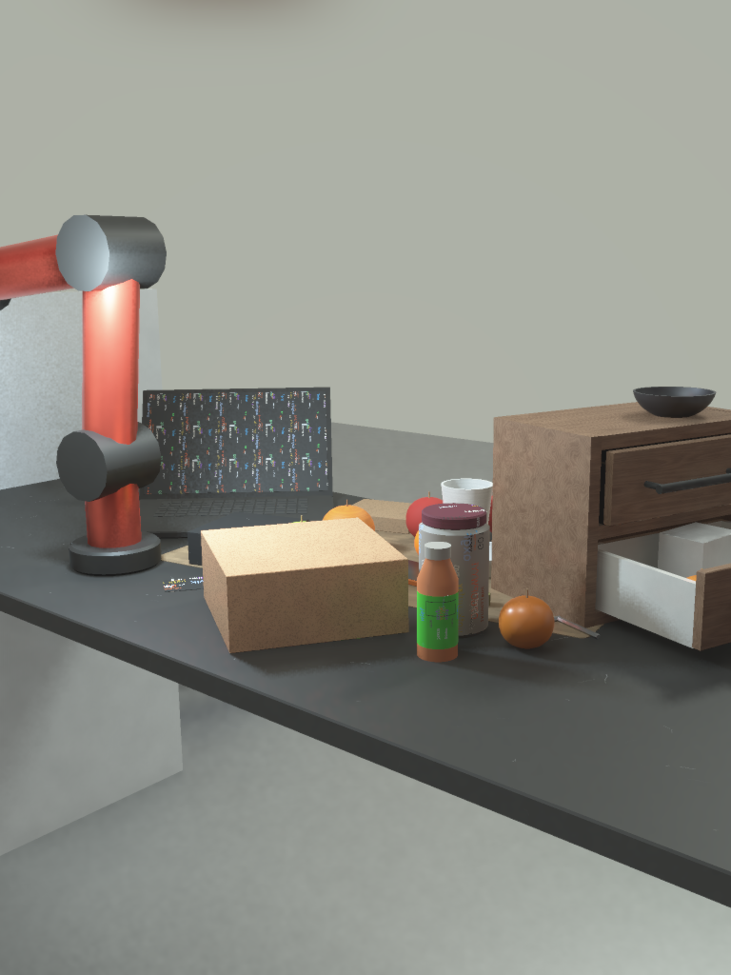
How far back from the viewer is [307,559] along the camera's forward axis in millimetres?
1224

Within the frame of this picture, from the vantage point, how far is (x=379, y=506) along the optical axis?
177.3 cm

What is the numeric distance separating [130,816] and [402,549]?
1127 millimetres

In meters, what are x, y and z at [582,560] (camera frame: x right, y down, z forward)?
(0.259, 0.087, 1.237)

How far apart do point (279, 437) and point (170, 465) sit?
20.8 centimetres

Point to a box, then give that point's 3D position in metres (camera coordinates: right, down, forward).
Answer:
(303, 584), at (-0.072, 0.111, 1.190)

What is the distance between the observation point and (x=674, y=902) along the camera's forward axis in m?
1.986

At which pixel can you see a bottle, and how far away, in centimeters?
[437,605], 113.8 centimeters

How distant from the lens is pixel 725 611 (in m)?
1.134

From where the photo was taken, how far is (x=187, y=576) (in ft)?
4.843

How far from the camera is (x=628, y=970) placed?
179.7 centimetres

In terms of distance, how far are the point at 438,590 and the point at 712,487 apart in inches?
16.15

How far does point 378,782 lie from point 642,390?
1395 mm

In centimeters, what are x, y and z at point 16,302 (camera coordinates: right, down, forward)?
(-68.5, -36.3, 202.7)

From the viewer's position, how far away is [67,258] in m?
1.397

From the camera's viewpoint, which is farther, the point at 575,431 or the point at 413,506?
the point at 413,506

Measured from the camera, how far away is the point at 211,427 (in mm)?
1947

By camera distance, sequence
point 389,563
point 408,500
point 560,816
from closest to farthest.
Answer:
point 560,816 → point 389,563 → point 408,500

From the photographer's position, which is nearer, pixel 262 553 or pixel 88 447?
pixel 262 553
